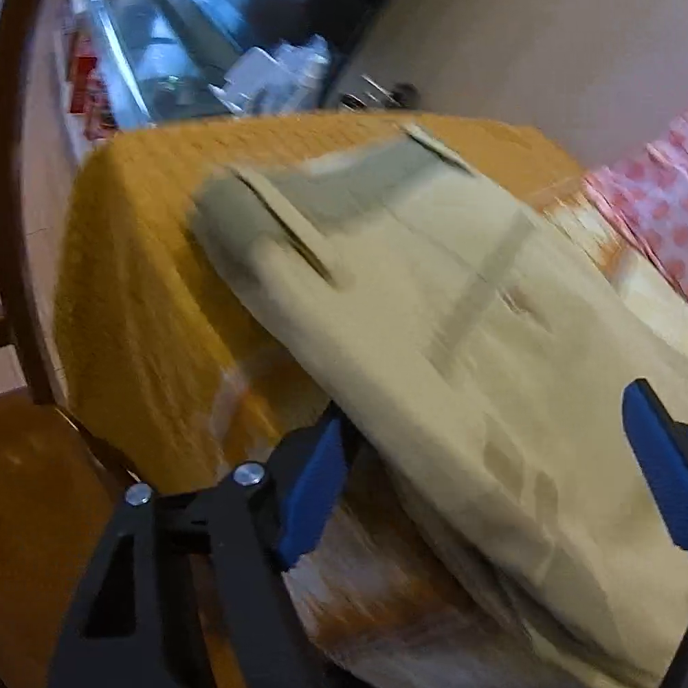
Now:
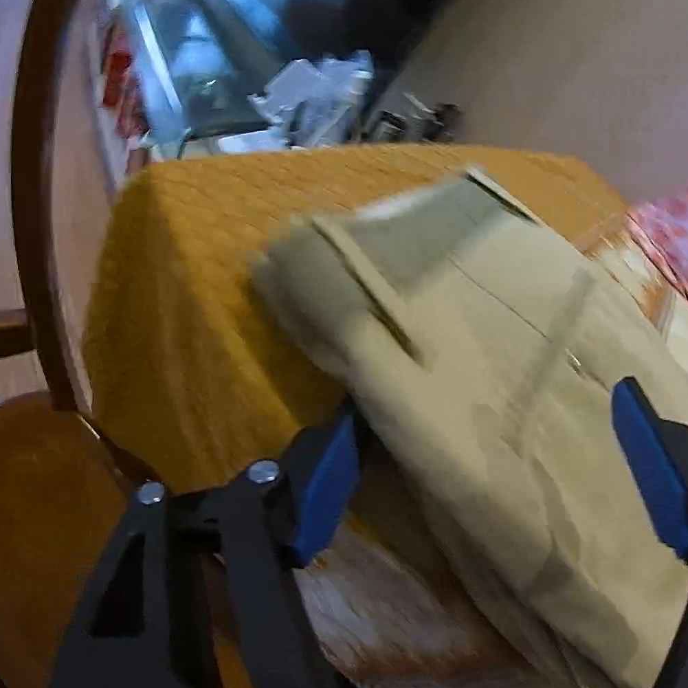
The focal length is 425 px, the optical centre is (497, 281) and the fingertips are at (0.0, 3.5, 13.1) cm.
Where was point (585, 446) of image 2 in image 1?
[521, 378]
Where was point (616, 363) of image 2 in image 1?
[561, 306]
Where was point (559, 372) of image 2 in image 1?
[493, 307]
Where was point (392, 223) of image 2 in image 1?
[327, 176]
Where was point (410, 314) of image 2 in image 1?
[329, 246]
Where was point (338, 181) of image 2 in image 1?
[281, 143]
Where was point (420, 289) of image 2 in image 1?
[346, 229]
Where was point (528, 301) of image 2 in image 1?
[460, 241]
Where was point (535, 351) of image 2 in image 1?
[466, 286]
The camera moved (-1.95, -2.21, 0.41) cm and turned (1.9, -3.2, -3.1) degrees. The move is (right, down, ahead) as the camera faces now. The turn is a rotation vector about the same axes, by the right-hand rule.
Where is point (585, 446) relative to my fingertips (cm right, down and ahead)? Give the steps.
Same point in image 1: (521, 378)
Lens distortion: too large to triangulate
Depth by eye ≈ 15.9 cm
Right of the camera ≈ 3.5 cm
Down from the camera ≈ 6.6 cm
Offset = (right, down, depth) - fingertips = (3.5, 6.6, 15.9) - (0.0, 3.5, 13.1) = (3.5, 3.1, 2.8) cm
Between the fingers? no
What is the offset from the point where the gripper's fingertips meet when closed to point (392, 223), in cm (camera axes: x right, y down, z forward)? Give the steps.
Same point in image 1: (327, 176)
Lens distortion: too large to triangulate
Depth by eye ≈ 18.5 cm
Right of the camera = (x - centre x) × depth / focal length = (392 - 497) × 18.5 / 425 = -4.6 cm
Down from the camera = (y - centre y) × depth / focal length = (223 - 281) × 18.5 / 425 = -2.5 cm
Offset = (right, down, depth) - fingertips = (-4.6, -2.5, 18.5) - (0.0, 3.5, 13.1) = (-4.6, -6.0, 5.4) cm
Between the fingers? no
